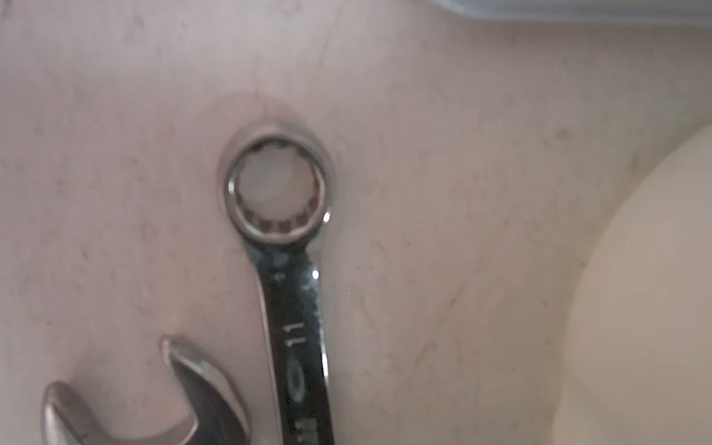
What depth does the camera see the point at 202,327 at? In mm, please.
79
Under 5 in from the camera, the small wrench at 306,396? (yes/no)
Yes.
